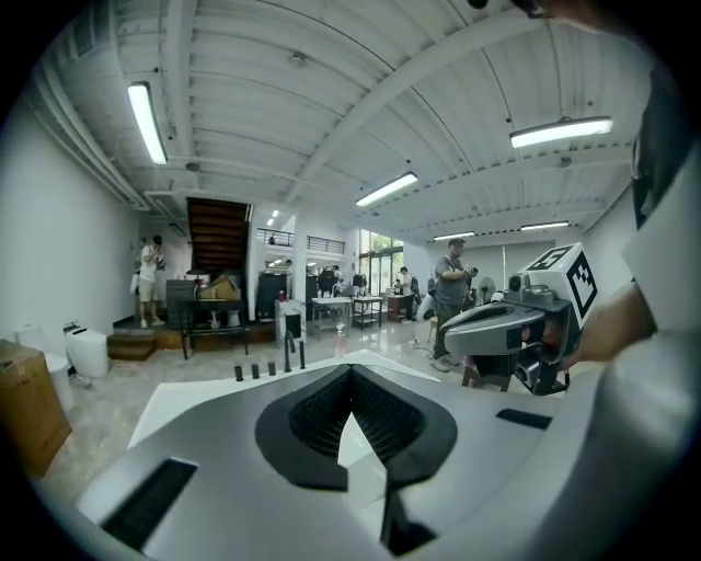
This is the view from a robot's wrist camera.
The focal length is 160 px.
### Range to pixel column 236, row 245? (in cm) Roughly is fine.
About 386 centimetres

### From this vantage point, how far off is pixel column 443, row 359? (in cm) Roughly is fine.
About 217 centimetres

### Is it the case that pixel column 358, row 301 lies farther from the camera than pixel column 292, row 202?
Yes

### At what distance from the camera does pixel column 369, row 266 appear? (in cm) Roughly is fine.
About 546 centimetres

### Are the camera and pixel column 230, row 258 separated by more than 600 centimetres?
No

### Need depth of pixel column 277, row 355 from the camera. (in cm) Roughly is fine.
About 246 centimetres

